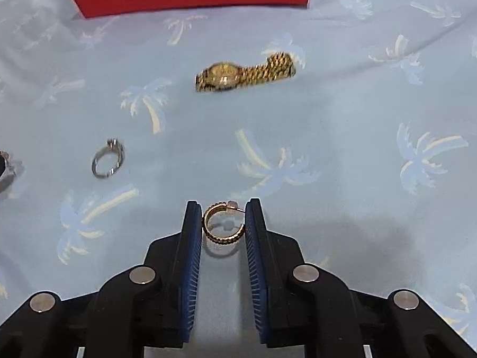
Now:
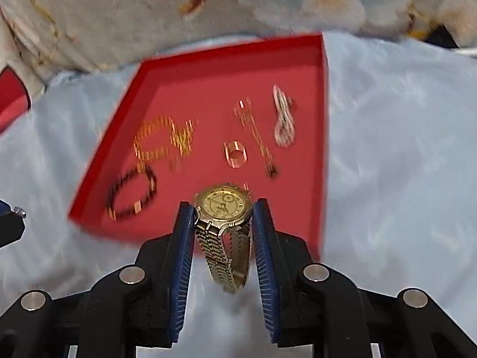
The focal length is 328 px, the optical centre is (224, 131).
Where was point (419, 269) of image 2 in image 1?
[404, 20]
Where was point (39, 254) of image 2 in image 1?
[24, 43]
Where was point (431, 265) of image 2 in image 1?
[415, 20]
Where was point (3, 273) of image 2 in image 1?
out of view
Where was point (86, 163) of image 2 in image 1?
out of view
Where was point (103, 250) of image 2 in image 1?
[92, 22]
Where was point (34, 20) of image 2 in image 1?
out of view
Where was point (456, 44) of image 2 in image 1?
out of view
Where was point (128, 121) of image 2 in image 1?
out of view
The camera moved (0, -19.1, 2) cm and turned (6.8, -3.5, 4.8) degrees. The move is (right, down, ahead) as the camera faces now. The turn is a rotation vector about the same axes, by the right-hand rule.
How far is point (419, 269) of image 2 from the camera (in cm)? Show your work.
In image 1: (404, 20)
Lens distortion: too large to triangulate
Depth ≈ 21.5 cm
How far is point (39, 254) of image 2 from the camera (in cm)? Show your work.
In image 1: (24, 43)
Lens distortion: too large to triangulate
Depth ≈ 32.6 cm
